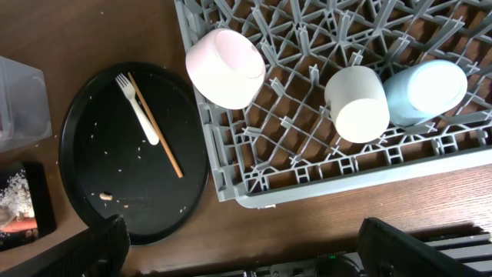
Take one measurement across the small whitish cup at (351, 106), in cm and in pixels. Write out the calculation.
Physical size ≈ 6.2 cm
Edges: (331, 113), (384, 95)
Size in pixels = √((384 - 331)² + (113 - 95)²) = 56 px
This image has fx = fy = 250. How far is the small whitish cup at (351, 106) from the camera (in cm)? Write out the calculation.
Distance = focal length · physical size / size in pixels = 250 · 6.2 / 56 = 27.7 cm
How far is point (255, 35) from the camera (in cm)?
41.6
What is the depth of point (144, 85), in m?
0.498
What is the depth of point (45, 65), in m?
0.591
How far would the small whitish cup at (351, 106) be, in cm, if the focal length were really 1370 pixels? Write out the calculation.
Distance = focal length · physical size / size in pixels = 1370 · 6.2 / 56 = 151.7 cm
